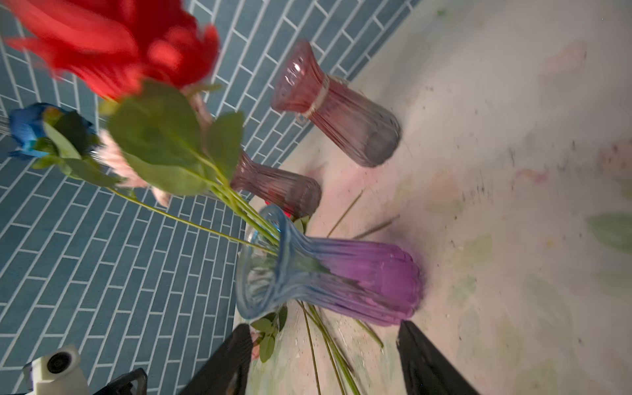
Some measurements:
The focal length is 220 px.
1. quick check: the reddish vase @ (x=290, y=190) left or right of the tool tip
Going by the photo, left.
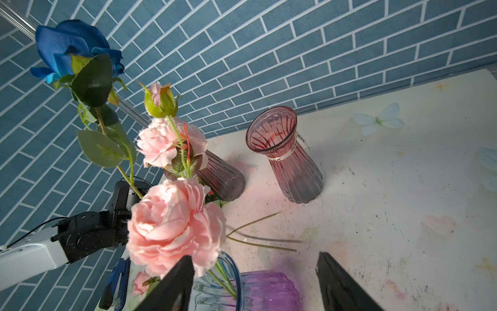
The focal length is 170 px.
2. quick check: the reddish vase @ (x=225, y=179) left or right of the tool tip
Going by the photo, left.
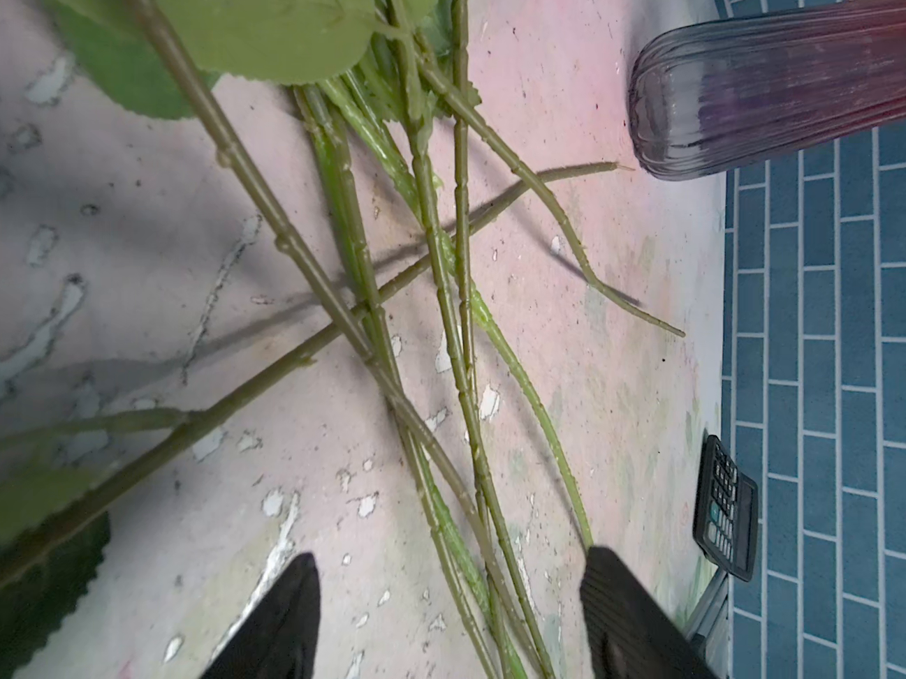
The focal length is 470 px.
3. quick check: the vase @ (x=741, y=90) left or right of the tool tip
Going by the photo, right.
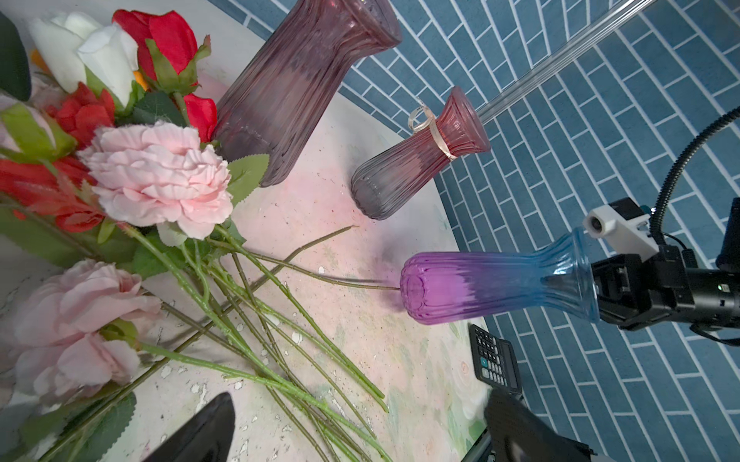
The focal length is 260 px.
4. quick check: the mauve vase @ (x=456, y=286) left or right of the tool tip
Going by the photo, right.
